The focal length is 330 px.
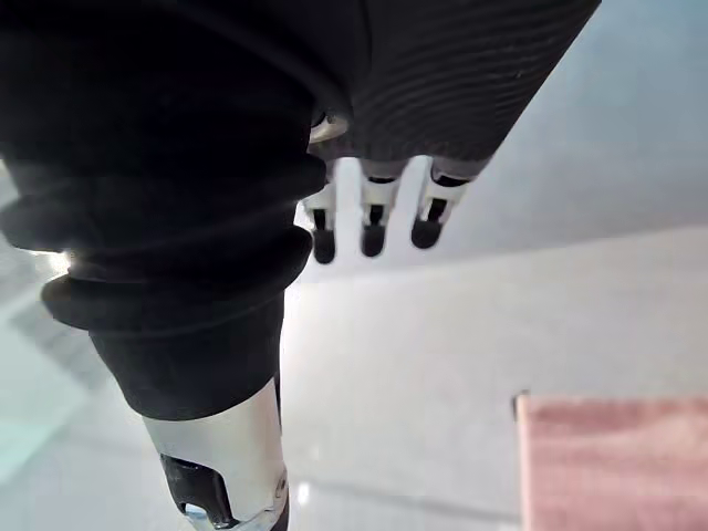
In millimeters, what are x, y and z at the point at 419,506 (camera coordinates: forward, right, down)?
(593, 130, 402)

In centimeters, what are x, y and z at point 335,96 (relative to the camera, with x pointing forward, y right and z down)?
(6.4, -0.2, -3.5)

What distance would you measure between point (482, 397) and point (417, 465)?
0.598ft

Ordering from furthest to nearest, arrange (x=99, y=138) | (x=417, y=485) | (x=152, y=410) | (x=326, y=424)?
1. (x=326, y=424)
2. (x=417, y=485)
3. (x=152, y=410)
4. (x=99, y=138)

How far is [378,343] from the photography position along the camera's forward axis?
811mm

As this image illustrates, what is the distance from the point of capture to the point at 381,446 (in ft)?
2.218

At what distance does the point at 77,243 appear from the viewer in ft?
0.172

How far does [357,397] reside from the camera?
2.441 feet

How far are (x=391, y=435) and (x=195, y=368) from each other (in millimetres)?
700

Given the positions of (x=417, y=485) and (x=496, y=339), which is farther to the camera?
(x=496, y=339)

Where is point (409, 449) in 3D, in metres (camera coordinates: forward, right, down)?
(0.658, 0.125, 0.335)

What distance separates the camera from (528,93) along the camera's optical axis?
0.073 meters

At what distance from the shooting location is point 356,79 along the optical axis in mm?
65

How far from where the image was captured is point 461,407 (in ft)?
2.189

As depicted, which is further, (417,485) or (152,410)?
(417,485)

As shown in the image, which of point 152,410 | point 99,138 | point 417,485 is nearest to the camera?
point 99,138

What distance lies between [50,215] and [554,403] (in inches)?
28.90

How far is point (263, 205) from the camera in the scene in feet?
0.197

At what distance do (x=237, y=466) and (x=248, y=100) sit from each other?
0.078 m

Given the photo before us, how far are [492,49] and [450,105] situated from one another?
0.57 inches

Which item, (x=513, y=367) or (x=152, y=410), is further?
(x=513, y=367)

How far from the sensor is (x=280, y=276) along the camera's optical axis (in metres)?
0.065

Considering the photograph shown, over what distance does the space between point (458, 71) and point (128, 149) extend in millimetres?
60
